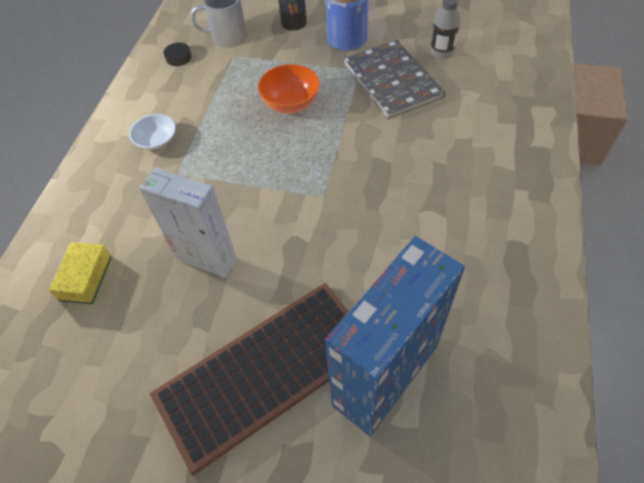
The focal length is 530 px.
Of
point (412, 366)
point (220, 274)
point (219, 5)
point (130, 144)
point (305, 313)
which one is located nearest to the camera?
point (412, 366)

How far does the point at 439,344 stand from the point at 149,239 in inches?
19.88

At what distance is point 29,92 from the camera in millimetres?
2519

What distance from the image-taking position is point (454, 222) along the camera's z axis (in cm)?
89.8

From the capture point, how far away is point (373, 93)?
3.484 ft

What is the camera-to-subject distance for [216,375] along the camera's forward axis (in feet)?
2.469

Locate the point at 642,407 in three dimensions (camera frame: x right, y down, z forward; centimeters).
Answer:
(96.0, 49.6, 160.1)

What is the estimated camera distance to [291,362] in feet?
2.488

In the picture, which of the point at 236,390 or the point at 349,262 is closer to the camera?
the point at 236,390

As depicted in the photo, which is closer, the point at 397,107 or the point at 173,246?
the point at 173,246

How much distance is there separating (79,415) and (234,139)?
0.549 meters

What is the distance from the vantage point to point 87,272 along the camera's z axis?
32.86 inches

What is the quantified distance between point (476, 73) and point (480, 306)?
0.534 m

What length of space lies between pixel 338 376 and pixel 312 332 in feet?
0.594

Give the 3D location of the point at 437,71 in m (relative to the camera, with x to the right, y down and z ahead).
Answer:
(0.239, -0.352, 1.109)

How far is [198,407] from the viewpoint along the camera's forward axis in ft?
2.393

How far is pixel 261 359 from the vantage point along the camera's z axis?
76.3 centimetres
